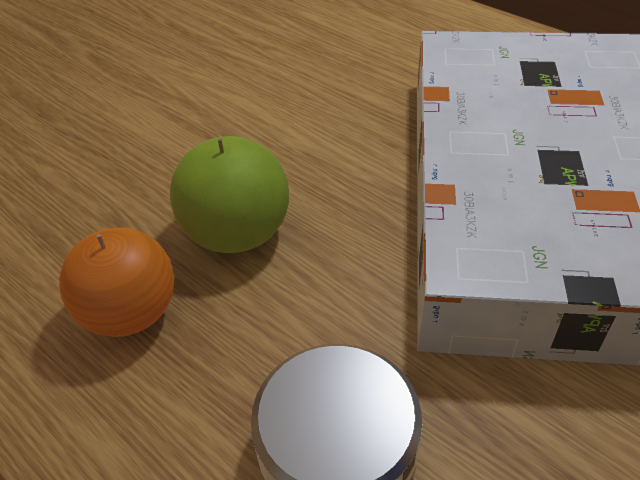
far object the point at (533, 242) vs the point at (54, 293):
The point at (54, 293).
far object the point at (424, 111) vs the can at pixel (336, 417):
The point at (424, 111).
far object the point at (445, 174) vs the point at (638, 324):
The point at (445, 174).
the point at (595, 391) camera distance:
35.8 cm.
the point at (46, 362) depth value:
38.5 cm.
